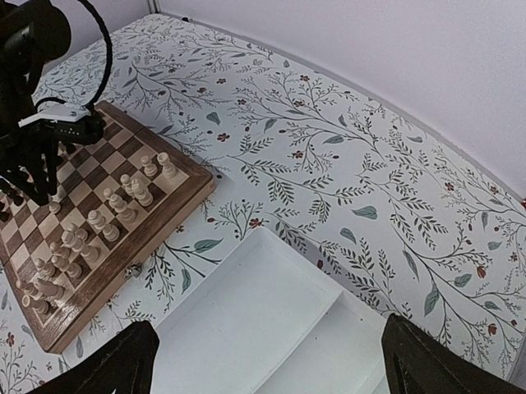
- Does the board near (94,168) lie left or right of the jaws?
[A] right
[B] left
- B
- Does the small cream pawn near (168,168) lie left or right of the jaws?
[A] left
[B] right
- A
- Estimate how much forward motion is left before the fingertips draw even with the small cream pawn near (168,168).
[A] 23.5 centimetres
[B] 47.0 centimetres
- A
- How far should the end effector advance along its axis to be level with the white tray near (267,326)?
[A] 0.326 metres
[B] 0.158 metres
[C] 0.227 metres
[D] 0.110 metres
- D
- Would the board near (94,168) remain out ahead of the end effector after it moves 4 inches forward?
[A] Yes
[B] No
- A
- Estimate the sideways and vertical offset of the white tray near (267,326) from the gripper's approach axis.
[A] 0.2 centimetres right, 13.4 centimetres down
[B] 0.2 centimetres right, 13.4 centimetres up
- A
